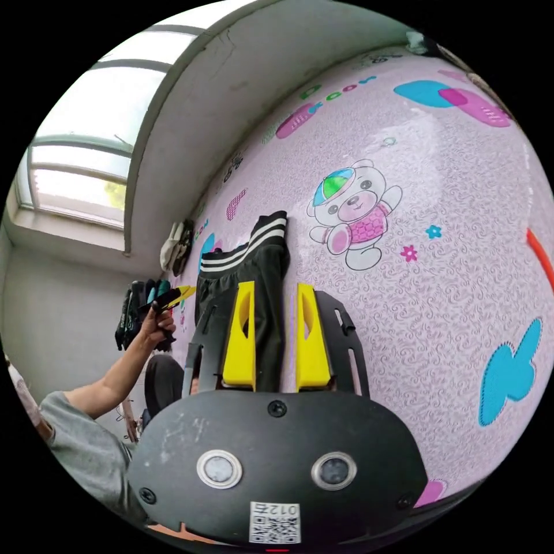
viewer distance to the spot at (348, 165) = 0.190 meters
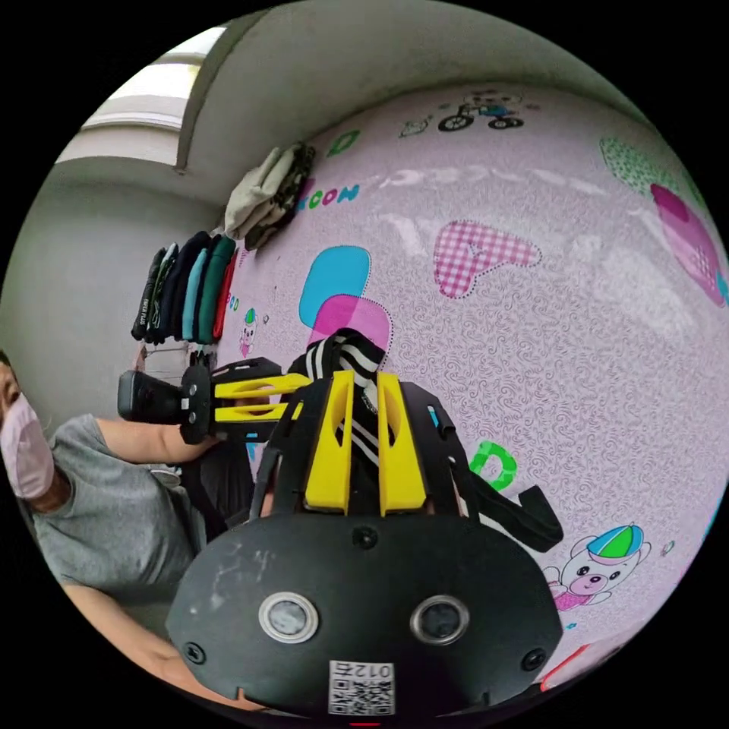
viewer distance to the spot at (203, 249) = 0.594 meters
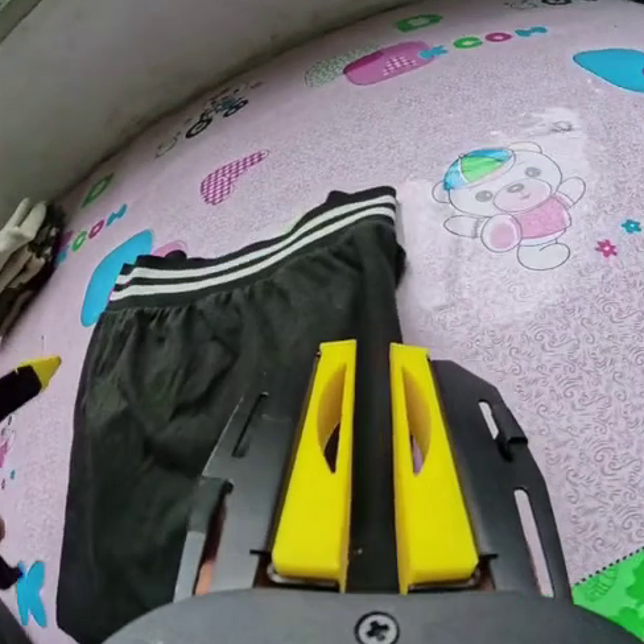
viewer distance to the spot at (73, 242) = 0.672 meters
